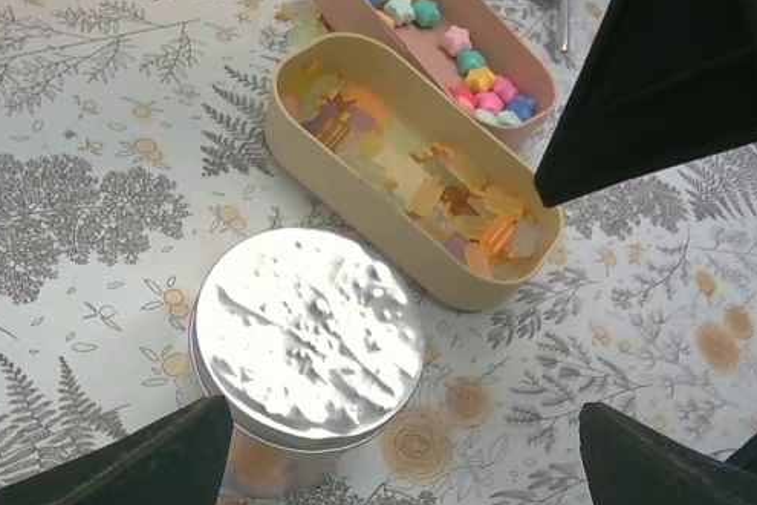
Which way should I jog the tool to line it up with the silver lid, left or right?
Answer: left
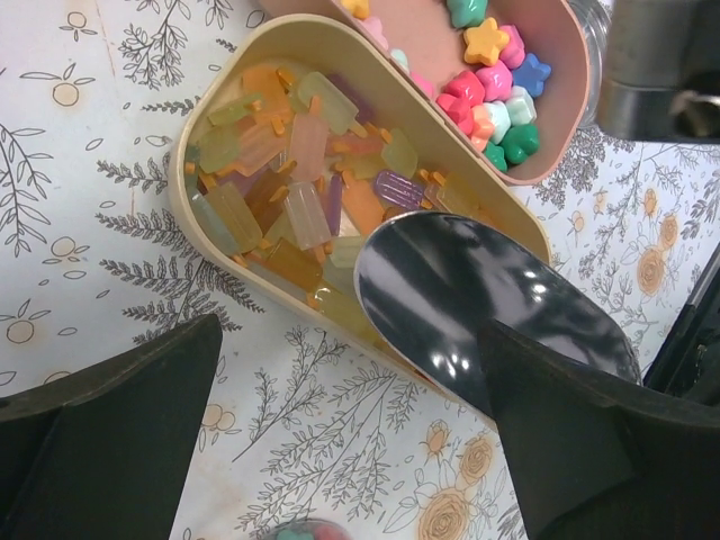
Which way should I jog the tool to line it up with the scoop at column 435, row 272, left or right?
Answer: right
